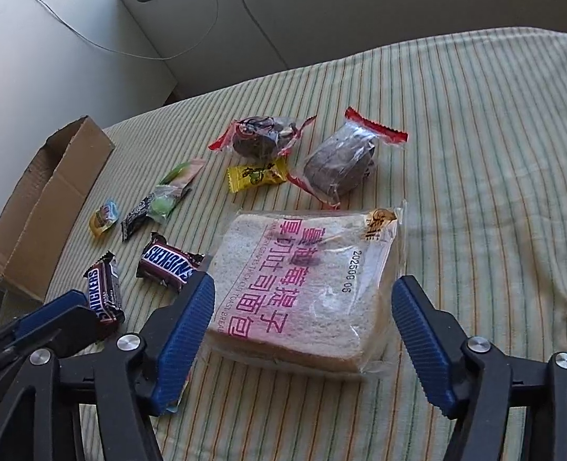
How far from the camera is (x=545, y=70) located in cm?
18.1

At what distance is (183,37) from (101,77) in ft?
0.720

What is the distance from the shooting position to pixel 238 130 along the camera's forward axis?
0.817 feet

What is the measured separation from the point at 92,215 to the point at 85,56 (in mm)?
434

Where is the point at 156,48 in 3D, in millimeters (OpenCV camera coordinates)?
(-328, -448, 679)

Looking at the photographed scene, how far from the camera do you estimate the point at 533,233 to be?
0.139 meters

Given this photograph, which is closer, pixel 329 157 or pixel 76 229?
pixel 329 157

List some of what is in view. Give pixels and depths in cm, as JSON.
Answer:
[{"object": "yellow sachet", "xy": [256, 174], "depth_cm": 24.1}, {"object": "green candy", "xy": [164, 206], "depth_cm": 26.8}, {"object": "bagged toast loaf", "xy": [309, 278], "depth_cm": 14.7}, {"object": "open cardboard box", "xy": [45, 200], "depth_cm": 30.6}, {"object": "striped tablecloth", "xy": [534, 190], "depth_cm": 15.0}]

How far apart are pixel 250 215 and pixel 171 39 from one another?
68.2 centimetres

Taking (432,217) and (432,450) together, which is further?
(432,217)

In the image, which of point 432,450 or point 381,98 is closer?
point 432,450

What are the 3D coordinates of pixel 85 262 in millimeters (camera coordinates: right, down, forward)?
(-210, 39, 299)

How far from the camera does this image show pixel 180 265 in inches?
8.62

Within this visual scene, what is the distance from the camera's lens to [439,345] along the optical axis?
2.96 inches

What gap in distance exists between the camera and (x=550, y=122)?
6.46 inches

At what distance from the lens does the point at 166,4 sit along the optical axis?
0.566 m

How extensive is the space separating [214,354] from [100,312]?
0.107m

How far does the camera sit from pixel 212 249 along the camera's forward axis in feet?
0.780
